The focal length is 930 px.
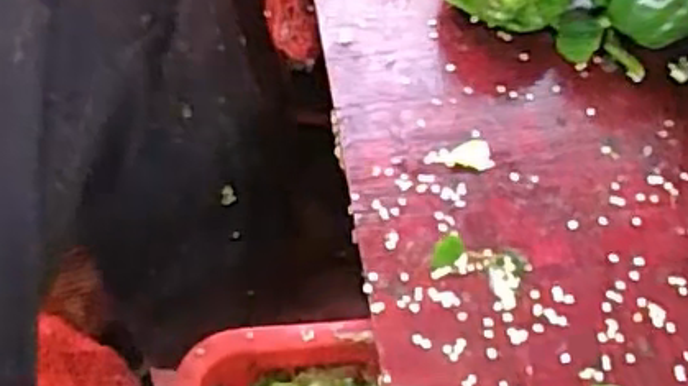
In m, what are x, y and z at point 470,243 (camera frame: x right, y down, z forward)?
(0.071, 0.029, 0.519)

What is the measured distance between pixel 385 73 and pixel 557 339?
7.75 inches

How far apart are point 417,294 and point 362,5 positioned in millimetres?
207

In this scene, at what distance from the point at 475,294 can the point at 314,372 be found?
0.142m

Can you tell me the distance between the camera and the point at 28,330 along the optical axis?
477 mm

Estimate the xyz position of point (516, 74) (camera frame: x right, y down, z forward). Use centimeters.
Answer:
(10.8, -7.3, 58.4)

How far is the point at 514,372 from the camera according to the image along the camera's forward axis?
0.482m

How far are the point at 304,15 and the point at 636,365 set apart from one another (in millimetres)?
351

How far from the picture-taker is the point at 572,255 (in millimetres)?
517

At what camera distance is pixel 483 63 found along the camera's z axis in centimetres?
58.7

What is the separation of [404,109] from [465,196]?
0.069 metres

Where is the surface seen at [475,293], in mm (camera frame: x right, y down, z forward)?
(72, 55, 505)

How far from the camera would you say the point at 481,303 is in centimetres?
50.2

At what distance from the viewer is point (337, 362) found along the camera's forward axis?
596 millimetres

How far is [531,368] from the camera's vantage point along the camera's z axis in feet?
1.587

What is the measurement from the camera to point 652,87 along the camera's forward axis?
0.582 metres

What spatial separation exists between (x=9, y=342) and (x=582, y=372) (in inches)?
11.60

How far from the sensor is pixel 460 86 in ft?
1.895
